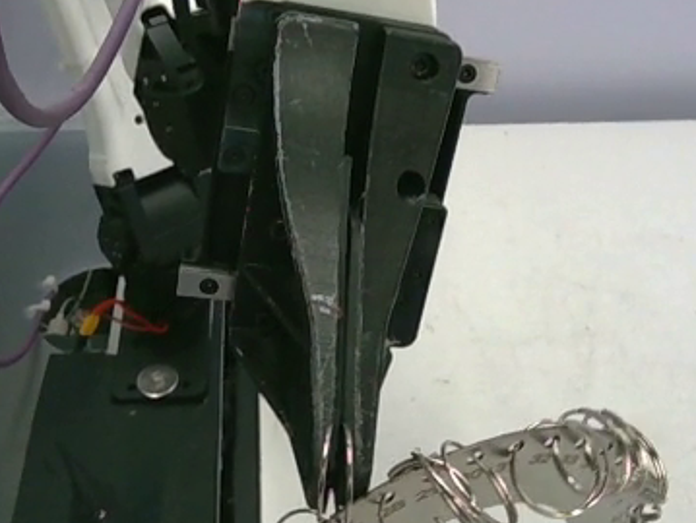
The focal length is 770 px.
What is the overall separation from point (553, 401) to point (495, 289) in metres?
0.11

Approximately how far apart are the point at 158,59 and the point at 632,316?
44.3cm

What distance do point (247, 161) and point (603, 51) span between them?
0.74m

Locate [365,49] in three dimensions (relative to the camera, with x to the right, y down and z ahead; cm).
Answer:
(0.5, -5.5, 19.5)

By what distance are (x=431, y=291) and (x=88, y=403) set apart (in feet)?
0.92

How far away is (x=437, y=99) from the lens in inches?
7.63

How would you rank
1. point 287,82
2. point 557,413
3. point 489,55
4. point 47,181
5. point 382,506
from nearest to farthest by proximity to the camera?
1. point 382,506
2. point 287,82
3. point 557,413
4. point 47,181
5. point 489,55

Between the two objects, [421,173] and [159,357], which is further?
[159,357]

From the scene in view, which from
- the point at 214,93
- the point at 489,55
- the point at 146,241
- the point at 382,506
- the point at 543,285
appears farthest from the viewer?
the point at 489,55

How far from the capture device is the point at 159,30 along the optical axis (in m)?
0.33

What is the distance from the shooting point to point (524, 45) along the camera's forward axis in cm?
83.6

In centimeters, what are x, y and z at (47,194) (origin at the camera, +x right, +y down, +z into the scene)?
(-28.4, -6.3, 71.3)

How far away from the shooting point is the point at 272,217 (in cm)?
21.0

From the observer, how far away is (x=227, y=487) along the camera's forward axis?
509mm

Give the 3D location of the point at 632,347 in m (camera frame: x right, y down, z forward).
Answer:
(0.219, 0.066, 0.595)

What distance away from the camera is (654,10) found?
0.82m

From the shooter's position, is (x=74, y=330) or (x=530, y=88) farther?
(x=530, y=88)

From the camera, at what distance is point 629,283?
0.64 meters

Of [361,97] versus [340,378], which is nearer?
[340,378]

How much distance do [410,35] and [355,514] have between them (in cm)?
11.5

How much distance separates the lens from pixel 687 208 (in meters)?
0.71

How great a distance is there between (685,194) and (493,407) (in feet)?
1.05

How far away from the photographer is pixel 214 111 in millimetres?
325
